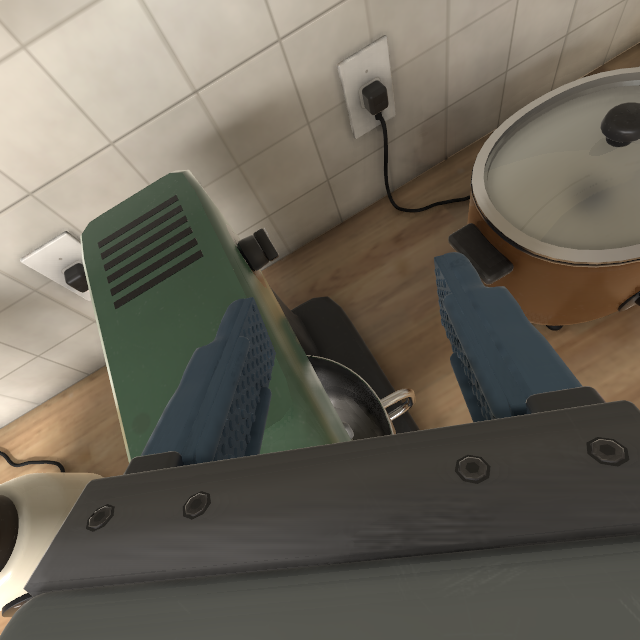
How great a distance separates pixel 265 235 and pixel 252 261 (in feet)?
0.09

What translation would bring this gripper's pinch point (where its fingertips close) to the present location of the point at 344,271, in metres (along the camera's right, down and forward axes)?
(0.031, -0.078, 0.526)

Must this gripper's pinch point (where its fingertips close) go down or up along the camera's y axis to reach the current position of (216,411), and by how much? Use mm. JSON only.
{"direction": "down", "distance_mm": 27}

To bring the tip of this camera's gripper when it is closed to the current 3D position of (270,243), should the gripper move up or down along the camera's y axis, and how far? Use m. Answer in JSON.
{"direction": "up", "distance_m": 0.066}

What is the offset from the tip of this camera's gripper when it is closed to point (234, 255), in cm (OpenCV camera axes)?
(-7.6, -4.5, 15.2)

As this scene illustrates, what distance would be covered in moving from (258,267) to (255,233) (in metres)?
0.03

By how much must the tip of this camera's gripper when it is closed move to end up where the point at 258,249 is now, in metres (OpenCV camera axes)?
(-0.066, -0.059, 0.206)

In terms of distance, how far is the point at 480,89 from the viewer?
62.5cm

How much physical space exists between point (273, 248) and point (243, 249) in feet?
0.09

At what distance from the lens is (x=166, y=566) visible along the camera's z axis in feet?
0.19

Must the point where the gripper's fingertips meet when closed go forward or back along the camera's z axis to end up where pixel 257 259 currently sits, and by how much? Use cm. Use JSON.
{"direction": "forward", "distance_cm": 20.8}

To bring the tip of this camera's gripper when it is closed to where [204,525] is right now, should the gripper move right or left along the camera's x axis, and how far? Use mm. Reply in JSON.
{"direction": "left", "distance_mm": 28}

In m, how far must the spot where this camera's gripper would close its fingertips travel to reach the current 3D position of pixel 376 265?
0.53

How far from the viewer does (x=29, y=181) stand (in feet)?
1.42

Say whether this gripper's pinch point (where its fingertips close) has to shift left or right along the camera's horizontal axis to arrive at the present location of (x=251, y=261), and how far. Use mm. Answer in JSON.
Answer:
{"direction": "left", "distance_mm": 73}

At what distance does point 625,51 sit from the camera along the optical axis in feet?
2.33

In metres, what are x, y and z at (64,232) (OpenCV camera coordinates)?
(-0.316, -0.108, 0.493)

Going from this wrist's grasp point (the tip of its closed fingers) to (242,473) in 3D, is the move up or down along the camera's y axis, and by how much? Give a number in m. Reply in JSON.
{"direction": "down", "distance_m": 0.030}

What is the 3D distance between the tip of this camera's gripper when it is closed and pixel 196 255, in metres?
0.19

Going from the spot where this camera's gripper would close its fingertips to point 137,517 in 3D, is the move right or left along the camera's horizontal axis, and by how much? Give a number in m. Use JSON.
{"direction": "left", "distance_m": 0.041}
